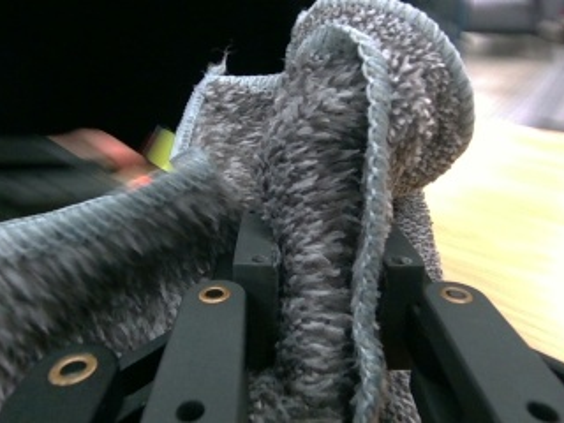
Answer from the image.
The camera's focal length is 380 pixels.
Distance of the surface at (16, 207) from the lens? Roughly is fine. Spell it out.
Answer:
sixteen centimetres
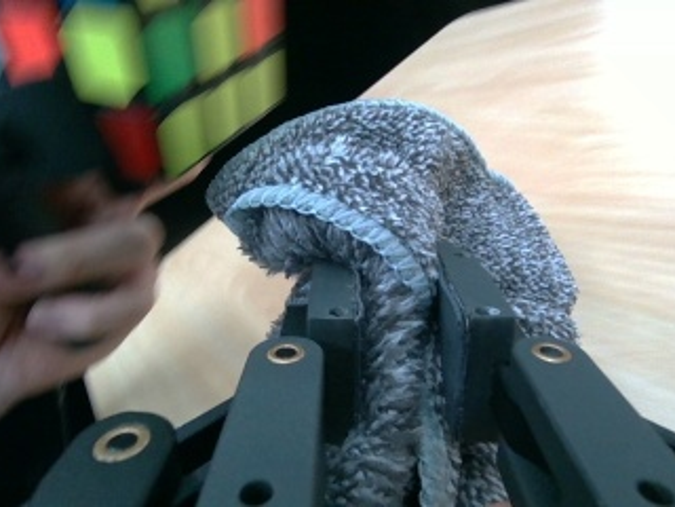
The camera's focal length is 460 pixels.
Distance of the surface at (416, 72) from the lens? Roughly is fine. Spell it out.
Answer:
fifty-two centimetres
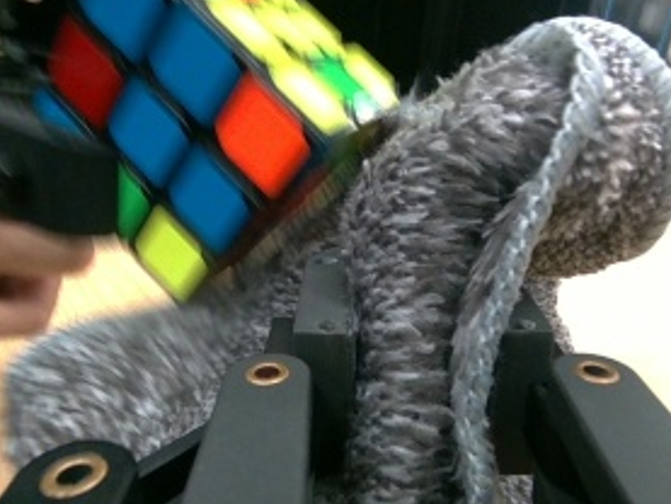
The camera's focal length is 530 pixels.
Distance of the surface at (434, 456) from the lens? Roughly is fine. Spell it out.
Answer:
seven centimetres
